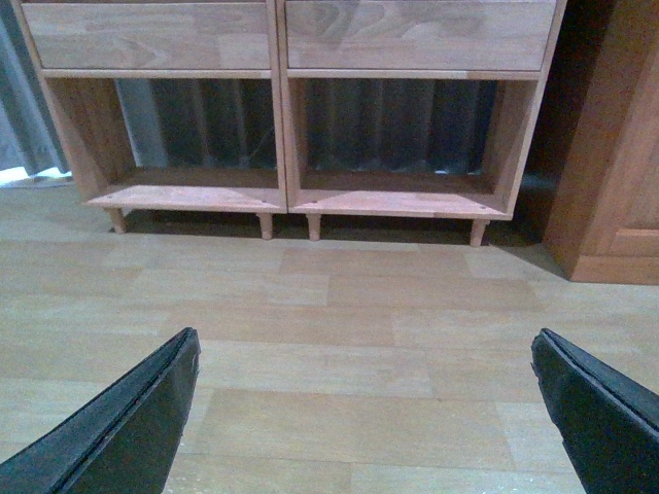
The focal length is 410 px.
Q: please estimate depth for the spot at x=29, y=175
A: ~1.477 meters
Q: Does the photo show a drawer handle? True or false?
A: False
